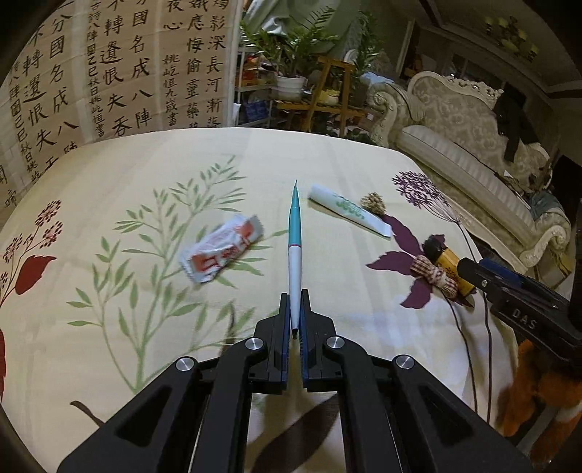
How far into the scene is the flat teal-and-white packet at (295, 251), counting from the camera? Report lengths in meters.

Depth: 0.137 m.

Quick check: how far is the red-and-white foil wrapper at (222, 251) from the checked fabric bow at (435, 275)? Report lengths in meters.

Around 0.186 m.

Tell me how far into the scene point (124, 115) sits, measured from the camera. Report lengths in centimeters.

The camera is 51.8 cm from point (124, 115).

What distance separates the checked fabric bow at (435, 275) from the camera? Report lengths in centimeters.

Somewhere near 17.5 cm.

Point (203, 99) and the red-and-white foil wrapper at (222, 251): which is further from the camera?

Point (203, 99) is more distant.

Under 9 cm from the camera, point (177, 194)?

no

